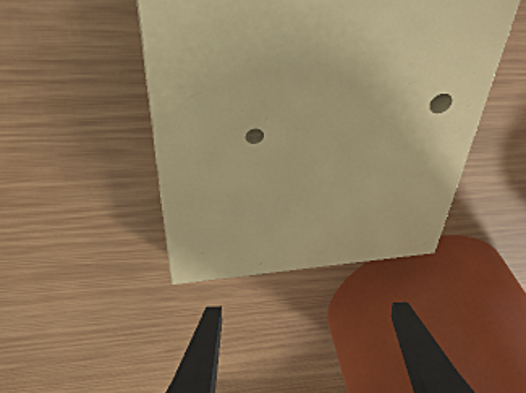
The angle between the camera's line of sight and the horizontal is 46°.
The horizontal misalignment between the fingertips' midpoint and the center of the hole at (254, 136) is 2.8cm.
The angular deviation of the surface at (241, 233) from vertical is 90°.
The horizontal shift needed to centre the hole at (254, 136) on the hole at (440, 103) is 5.9cm.
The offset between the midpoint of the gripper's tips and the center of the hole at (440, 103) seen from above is 6.1cm.
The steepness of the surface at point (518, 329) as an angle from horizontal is 89°.
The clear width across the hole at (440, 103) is 0.7cm.
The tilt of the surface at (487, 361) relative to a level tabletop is 90°.
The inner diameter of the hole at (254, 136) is 0.6cm.
